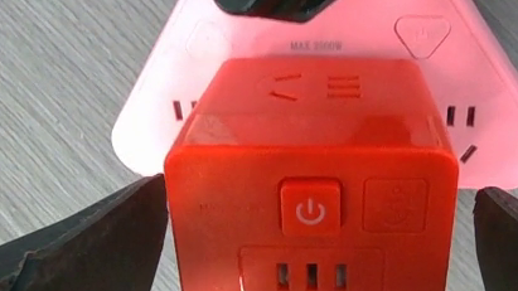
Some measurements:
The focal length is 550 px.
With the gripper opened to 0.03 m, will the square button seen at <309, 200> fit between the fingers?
Yes

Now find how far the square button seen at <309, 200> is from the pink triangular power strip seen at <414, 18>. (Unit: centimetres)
7.7 cm

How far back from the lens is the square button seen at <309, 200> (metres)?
0.115 m

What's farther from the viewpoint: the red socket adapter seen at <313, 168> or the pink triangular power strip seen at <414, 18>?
The pink triangular power strip

